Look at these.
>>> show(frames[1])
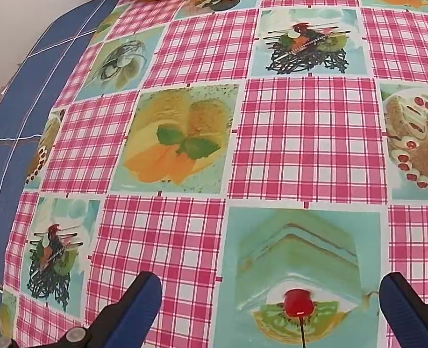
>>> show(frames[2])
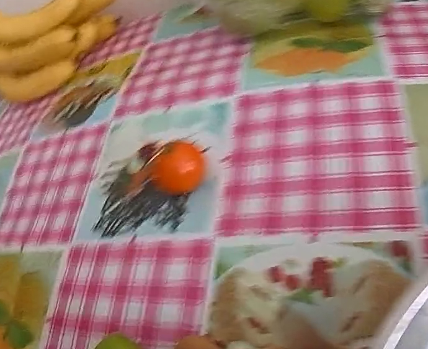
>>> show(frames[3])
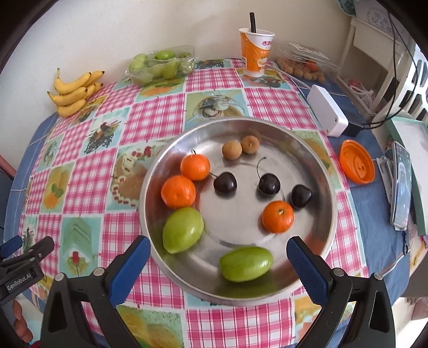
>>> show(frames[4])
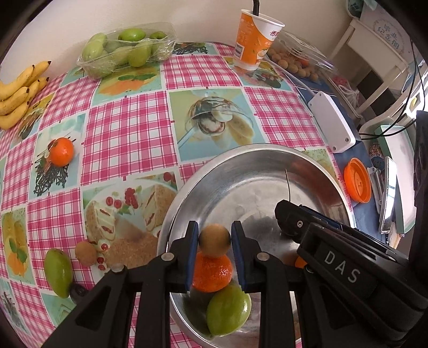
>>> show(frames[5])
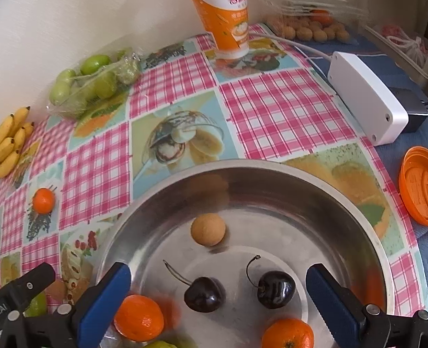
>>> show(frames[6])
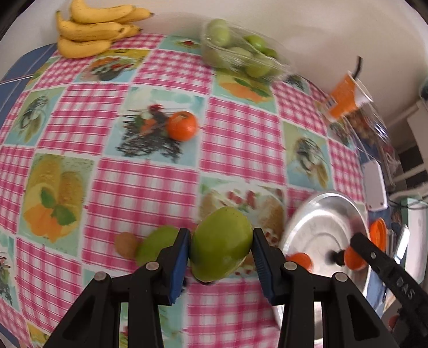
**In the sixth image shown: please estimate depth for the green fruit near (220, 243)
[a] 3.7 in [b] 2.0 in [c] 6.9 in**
a

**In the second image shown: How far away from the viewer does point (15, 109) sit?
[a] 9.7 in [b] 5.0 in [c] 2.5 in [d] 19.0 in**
d

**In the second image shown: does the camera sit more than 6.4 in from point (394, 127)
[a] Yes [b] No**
a

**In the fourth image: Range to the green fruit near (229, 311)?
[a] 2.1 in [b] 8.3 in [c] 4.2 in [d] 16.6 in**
c

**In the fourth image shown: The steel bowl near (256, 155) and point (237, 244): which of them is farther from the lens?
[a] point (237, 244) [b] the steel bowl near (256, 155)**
b

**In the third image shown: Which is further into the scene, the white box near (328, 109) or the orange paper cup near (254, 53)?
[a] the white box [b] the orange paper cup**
b

